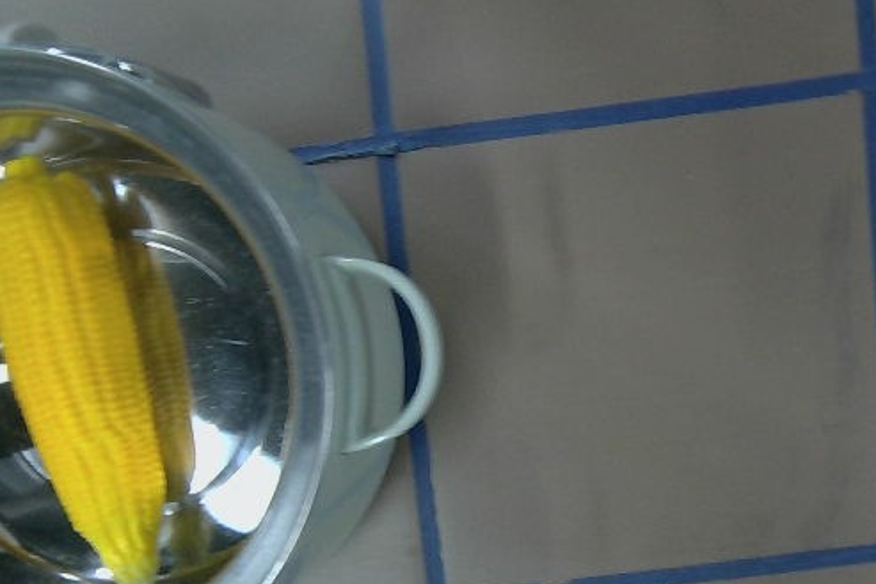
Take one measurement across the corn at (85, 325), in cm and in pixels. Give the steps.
Physical span ≈ 17.6 cm
Edge pixels: (34, 158), (159, 563)
Span in pixels = √((159 − 34)² + (563 − 158)²) = 424 px
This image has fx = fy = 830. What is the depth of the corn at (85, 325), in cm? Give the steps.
Distance from the camera = focal length × physical span ÷ span in pixels = 830 × 17.6 ÷ 424 = 34.5 cm
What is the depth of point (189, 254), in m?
0.38
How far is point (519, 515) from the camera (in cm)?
42.7
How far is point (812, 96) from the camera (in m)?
0.41
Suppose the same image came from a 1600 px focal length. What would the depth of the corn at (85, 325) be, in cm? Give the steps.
Distance from the camera = focal length × physical span ÷ span in pixels = 1600 × 17.6 ÷ 424 = 66.4 cm
